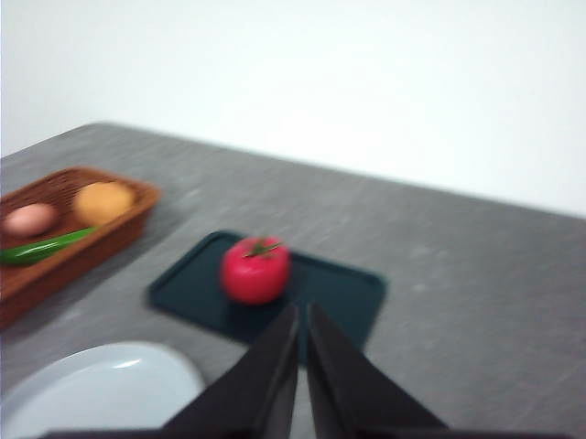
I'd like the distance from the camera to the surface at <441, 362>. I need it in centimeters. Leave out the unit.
43
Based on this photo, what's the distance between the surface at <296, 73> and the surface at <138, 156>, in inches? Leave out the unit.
14
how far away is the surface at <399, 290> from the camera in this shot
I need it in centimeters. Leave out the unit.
52
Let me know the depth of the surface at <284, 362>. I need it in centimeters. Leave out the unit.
9
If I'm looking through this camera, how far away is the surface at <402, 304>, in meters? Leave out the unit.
0.50
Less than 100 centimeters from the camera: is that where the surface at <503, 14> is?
Yes
